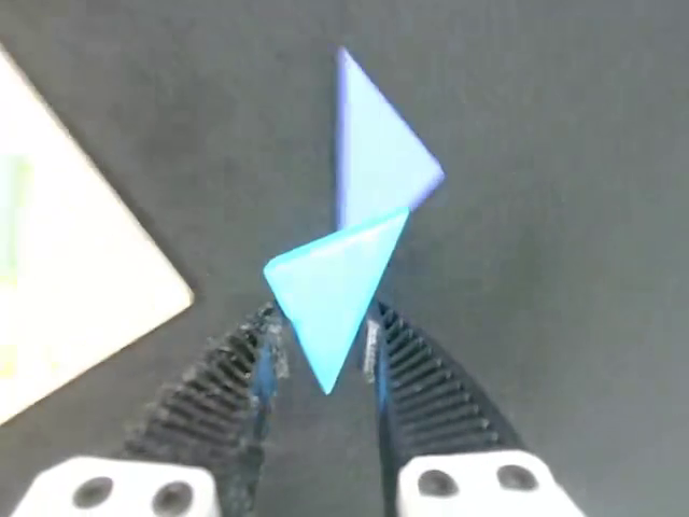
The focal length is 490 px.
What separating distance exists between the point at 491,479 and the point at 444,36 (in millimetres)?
141

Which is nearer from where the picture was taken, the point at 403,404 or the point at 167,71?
the point at 403,404

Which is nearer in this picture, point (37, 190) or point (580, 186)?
point (37, 190)

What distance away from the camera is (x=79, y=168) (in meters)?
0.146

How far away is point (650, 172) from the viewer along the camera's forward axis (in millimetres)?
207

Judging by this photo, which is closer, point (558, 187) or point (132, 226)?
point (132, 226)

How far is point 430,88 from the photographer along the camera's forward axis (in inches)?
6.70

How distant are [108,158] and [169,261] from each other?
3.7cm

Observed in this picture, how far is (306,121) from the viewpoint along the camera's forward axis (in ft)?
0.531

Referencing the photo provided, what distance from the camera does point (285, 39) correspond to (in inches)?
6.02

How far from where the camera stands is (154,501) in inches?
2.78

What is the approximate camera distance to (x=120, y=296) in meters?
0.160

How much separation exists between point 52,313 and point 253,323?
0.079 m

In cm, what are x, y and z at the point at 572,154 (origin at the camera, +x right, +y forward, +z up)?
(9.2, 19.4, 3.8)

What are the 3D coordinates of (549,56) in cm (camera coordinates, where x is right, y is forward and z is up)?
(7.7, 17.9, 7.1)

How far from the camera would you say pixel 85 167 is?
14.6 centimetres

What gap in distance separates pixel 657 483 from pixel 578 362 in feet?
0.372
